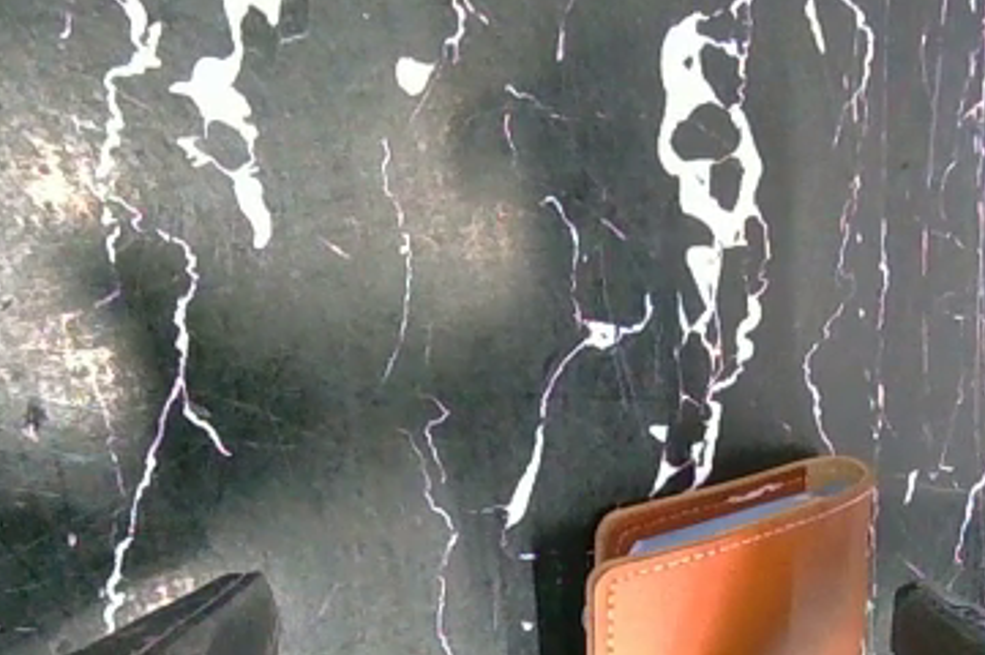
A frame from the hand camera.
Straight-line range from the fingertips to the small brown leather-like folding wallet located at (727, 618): 3 in.
